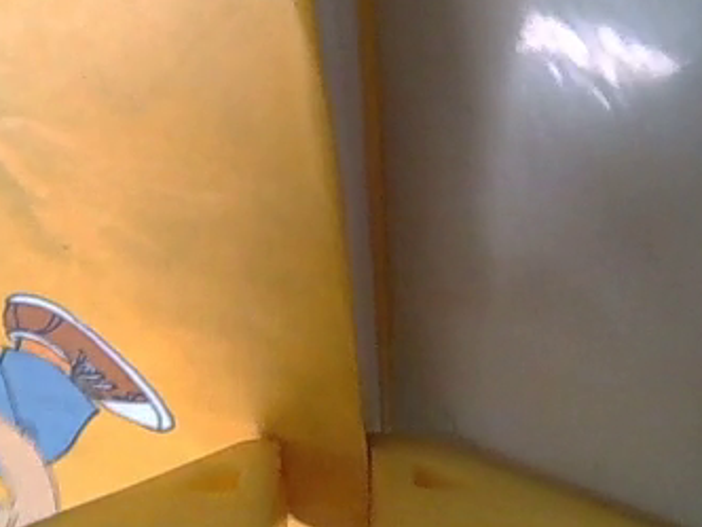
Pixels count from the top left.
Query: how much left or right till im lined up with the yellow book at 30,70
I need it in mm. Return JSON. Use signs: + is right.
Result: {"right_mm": -25}
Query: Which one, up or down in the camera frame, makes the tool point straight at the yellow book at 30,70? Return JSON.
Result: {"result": "up"}
